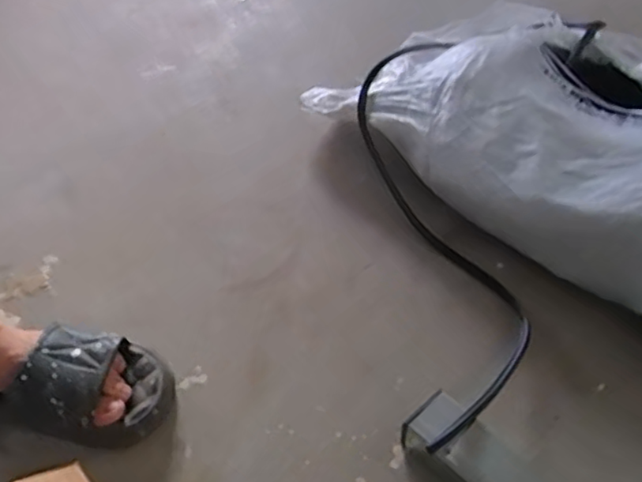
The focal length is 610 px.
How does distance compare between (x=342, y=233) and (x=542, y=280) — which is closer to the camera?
(x=542, y=280)

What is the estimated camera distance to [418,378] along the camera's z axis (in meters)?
0.598

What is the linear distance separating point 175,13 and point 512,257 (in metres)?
0.784

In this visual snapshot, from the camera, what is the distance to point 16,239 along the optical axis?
30.01 inches

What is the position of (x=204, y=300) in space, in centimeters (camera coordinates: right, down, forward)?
(-13.3, 6.8, 71.2)

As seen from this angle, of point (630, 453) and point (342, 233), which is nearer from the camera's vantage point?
point (630, 453)

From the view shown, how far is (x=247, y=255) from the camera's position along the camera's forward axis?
743mm

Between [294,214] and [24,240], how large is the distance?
32.6 cm

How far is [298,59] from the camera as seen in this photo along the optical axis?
1.046 metres

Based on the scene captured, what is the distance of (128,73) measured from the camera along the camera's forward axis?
39.76 inches

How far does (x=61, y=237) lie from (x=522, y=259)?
550 mm

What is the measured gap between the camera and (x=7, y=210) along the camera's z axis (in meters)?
0.789

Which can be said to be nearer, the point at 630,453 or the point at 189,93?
the point at 630,453

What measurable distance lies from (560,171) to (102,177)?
579 millimetres

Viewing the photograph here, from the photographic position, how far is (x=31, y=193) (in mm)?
810

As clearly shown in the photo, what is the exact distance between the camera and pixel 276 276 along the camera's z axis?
2.360 ft

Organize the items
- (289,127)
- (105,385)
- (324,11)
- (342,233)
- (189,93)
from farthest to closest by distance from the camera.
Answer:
(324,11) → (189,93) → (289,127) → (342,233) → (105,385)

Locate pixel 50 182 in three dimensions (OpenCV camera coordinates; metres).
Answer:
(-0.355, -0.076, 0.829)

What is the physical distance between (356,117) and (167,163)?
0.264m

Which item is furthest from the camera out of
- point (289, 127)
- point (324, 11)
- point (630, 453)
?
point (324, 11)

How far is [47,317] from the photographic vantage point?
0.713 m

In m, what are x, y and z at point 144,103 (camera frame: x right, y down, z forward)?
(-0.268, -0.209, 0.951)

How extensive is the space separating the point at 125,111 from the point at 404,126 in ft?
1.482
